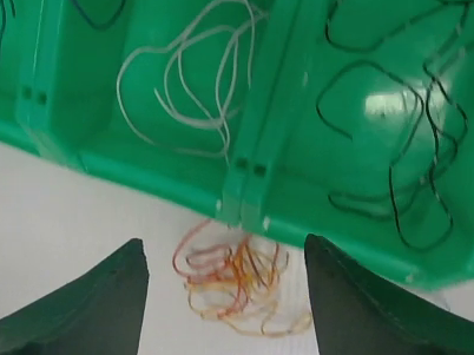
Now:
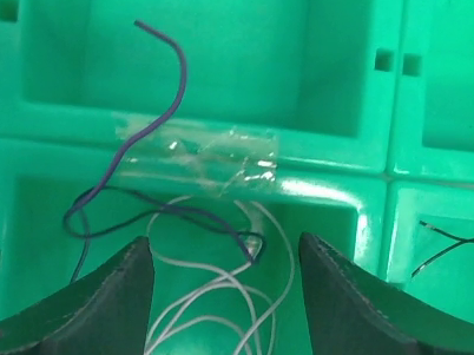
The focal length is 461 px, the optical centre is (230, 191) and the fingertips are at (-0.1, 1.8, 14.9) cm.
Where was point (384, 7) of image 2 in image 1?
out of view
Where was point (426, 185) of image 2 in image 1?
out of view
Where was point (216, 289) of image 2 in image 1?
[230, 3]
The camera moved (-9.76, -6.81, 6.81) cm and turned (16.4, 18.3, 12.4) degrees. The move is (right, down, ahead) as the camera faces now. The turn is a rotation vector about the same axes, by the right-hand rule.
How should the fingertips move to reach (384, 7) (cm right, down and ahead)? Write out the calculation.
In image 1: out of view, so can't triangulate
Depth ≈ 14.4 cm
Right of the camera = (x − centre x) × depth / focal length = (384 − 230) × 14.4 / 461 = 4.8 cm
Down from the camera = (y − centre y) × depth / focal length = (7 − 191) × 14.4 / 461 = -5.7 cm
Offset = (right, down, depth) − fingertips = (4.8, -5.7, 14.4) − (-0.1, 1.8, 14.9) = (4.9, -7.5, -0.5) cm
Would closing now pinch that exact spot? no
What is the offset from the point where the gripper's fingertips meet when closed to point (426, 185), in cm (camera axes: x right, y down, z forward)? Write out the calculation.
In image 1: out of view, so can't triangulate
Depth ≈ 14.5 cm
Right of the camera = (x − centre x) × depth / focal length = (426 − 230) × 14.5 / 461 = 6.2 cm
Down from the camera = (y − centre y) × depth / focal length = (185 − 191) × 14.5 / 461 = -0.2 cm
Offset = (right, down, depth) − fingertips = (6.2, -0.2, 14.5) − (-0.1, 1.8, 14.9) = (6.3, -2.0, -0.4) cm
Would closing now pinch that exact spot? no
